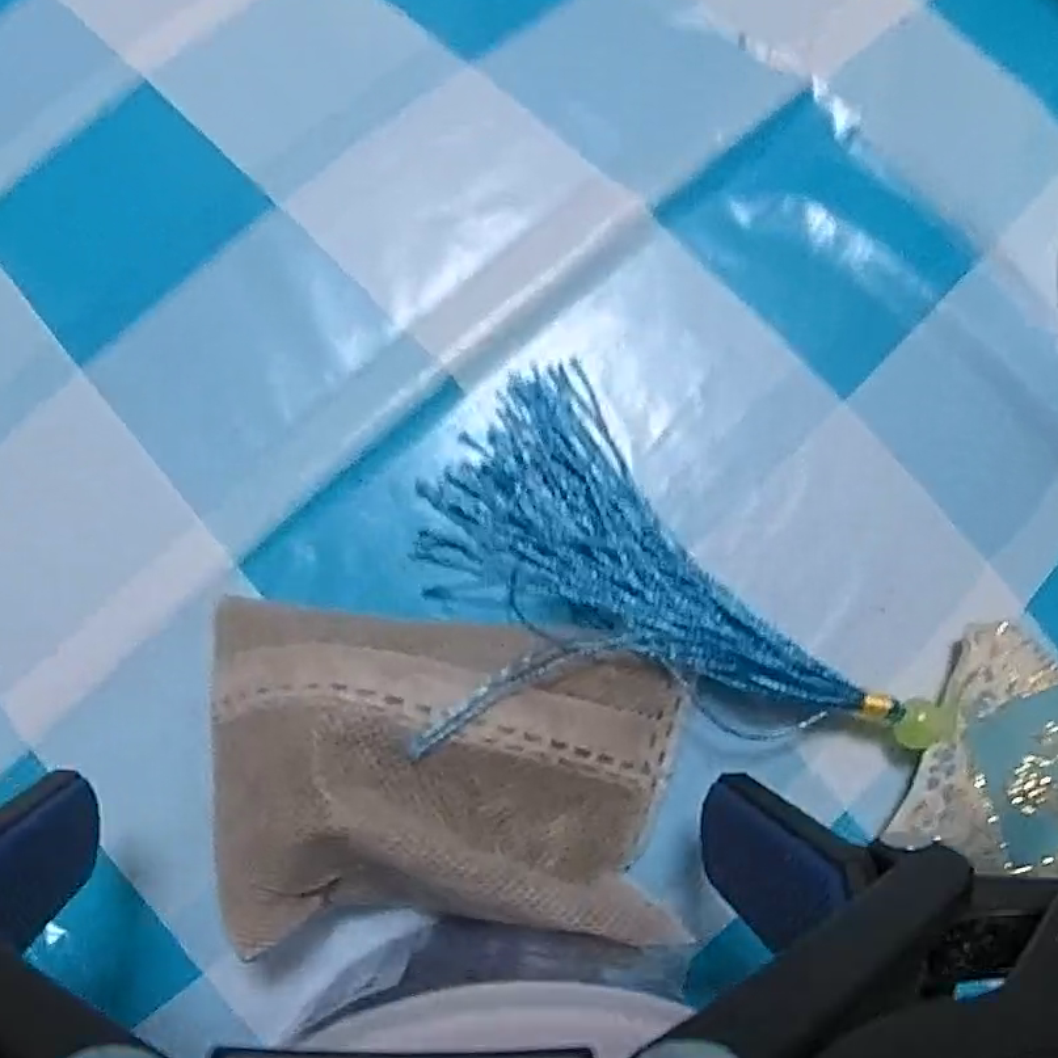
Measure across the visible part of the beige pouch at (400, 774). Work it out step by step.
Actual span ≈ 7.8 cm
Edges: (213, 780), (666, 767)
Apparent span = √((666 - 213)² + (780 - 767)²) = 453 px
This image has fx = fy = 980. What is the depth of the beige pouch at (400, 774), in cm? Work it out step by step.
Depth = focal length × actual span / apparent span = 980 × 7.8 / 453 = 16.9 cm
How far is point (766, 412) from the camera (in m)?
0.18
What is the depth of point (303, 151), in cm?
20.5
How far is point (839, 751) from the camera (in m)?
0.17
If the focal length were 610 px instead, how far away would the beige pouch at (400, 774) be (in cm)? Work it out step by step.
Depth = focal length × actual span / apparent span = 610 × 7.8 / 453 = 10.5 cm
